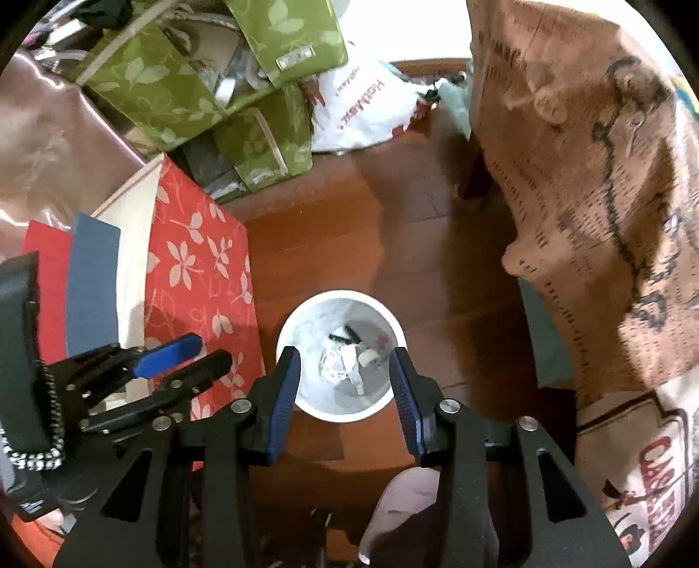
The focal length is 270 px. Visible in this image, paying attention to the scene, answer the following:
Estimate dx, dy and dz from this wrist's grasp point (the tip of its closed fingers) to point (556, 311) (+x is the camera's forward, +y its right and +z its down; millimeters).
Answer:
(75, 213, -14)

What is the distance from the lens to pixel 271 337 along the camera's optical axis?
0.58 meters

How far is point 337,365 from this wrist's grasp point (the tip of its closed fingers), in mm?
408

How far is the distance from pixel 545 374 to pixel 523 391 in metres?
0.06

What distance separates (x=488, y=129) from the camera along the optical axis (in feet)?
0.91

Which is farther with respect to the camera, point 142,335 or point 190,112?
point 190,112

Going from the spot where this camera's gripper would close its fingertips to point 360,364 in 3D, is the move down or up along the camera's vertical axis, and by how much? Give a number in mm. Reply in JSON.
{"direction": "down", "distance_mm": 110}

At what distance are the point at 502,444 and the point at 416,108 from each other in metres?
0.76

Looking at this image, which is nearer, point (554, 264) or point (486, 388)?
point (554, 264)

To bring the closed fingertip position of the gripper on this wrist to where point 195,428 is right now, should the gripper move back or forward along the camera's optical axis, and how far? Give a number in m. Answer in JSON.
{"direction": "back", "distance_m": 0.061}

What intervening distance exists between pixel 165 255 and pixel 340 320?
32.3 centimetres

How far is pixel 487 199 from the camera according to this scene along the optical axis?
21.68 inches

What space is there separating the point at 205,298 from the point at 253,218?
331 millimetres

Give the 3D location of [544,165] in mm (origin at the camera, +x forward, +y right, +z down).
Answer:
(191, 204, -124)

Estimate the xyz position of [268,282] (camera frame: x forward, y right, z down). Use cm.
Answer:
(61.6, -16.8, -1.6)

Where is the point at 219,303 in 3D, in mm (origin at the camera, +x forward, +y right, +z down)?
(456, -220, 27)

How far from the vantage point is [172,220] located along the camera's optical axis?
36.7 centimetres

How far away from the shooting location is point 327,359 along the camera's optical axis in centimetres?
52.4

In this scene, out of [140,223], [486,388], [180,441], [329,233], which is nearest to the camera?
[180,441]

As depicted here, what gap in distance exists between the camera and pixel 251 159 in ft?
1.91

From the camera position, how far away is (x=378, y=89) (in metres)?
0.51

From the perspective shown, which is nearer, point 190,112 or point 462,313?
point 190,112

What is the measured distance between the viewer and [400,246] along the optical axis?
1.878 ft

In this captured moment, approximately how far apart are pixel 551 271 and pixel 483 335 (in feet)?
1.12

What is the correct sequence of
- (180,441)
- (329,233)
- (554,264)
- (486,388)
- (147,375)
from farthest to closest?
1. (329,233)
2. (486,388)
3. (554,264)
4. (147,375)
5. (180,441)

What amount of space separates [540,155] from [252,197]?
688mm

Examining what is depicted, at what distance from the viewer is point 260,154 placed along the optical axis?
22.73 inches
